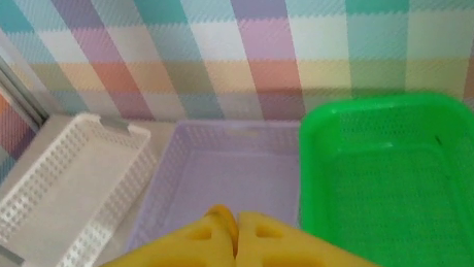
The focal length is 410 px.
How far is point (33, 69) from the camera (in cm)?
92.6
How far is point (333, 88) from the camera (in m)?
0.721
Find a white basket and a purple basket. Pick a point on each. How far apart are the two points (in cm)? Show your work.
White basket: pixel (58, 219), depth ≈ 77.9 cm
Purple basket: pixel (238, 165), depth ≈ 76.6 cm
Difference across the image ≈ 36.5 cm
Depth difference = 77.9 - 76.6 = 1.3 cm
Total distance = √(difference across the image² + depth difference²) = √(36.5² + 1.3²) = 36.5 cm
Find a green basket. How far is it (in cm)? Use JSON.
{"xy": [405, 189], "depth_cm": 64.8}
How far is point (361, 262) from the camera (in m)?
0.069
